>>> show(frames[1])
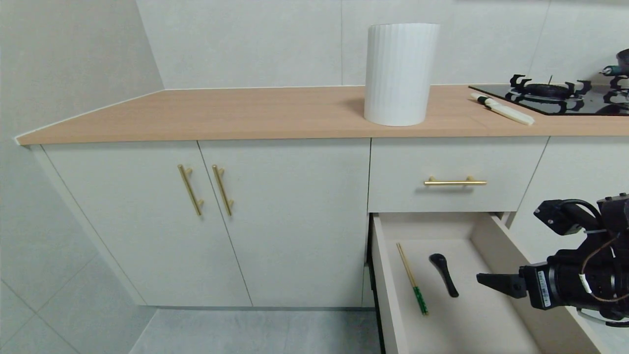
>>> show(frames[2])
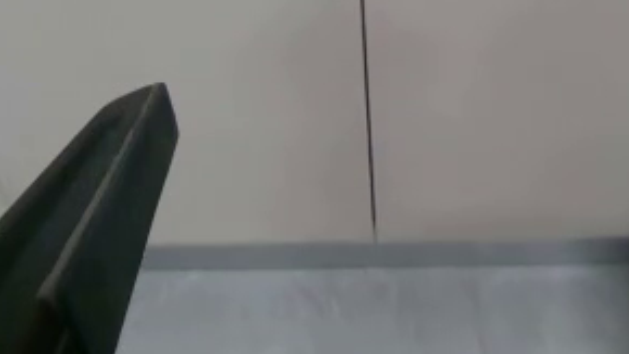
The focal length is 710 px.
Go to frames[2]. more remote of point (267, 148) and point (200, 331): Point (200, 331)
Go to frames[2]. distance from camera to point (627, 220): 81.0cm
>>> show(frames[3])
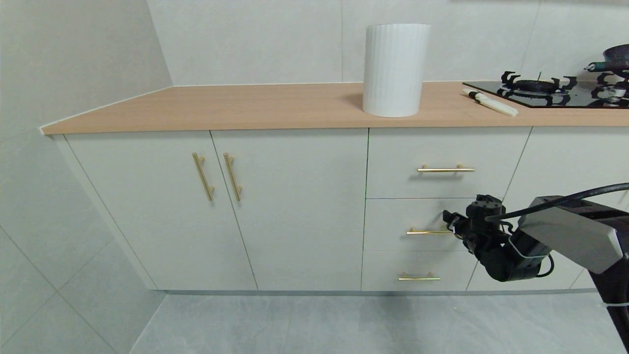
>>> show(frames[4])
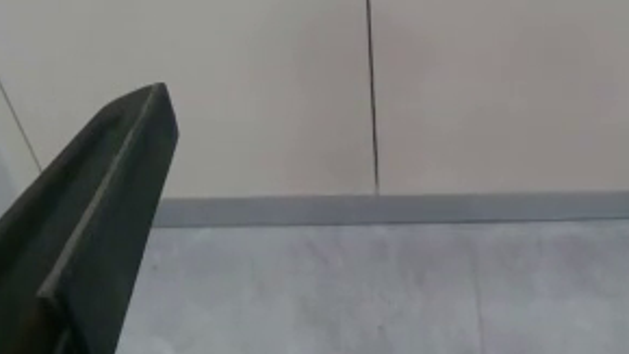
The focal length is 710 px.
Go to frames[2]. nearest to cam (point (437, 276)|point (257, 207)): Point (257, 207)
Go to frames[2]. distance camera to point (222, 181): 79.1cm
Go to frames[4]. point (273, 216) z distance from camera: 102.8cm
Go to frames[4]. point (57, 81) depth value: 79.9cm
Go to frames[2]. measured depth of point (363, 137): 73.4cm
